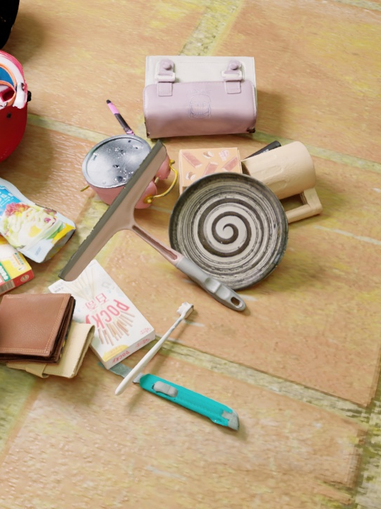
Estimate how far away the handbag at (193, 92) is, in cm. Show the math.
Edges: (143, 97), (256, 97)
Actual size across the view: about 20.1 cm
Apparent size = 256 - 143 = 113 px
Focal length: about 650 px
Depth = focal length * actual size / apparent size = 650 * 20.1 / 113 = 115.6 cm
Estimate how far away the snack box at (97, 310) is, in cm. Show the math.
Edges: (60, 279), (121, 361)
Actual size across the view: about 14.7 cm
Apparent size = sqrt((121 - 60)^2 + (361 - 279)^2) = 102 px
Depth = focal length * actual size / apparent size = 650 * 14.7 / 102 = 93.7 cm
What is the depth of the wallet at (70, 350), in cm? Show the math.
Edges: (20, 370), (92, 324)
Actual size across the view: about 11.8 cm
Apparent size = sqrt((92 - 20)^2 + (370 - 324)^2) = 85 px
Depth = focal length * actual size / apparent size = 650 * 11.8 / 85 = 90.2 cm
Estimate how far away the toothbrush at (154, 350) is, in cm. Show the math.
Edges: (190, 303), (114, 393)
Actual size across the view: about 16.6 cm
Apparent size = sqrt((190 - 114)^2 + (393 - 303)^2) = 118 px
Depth = focal length * actual size / apparent size = 650 * 16.6 / 118 = 91.4 cm
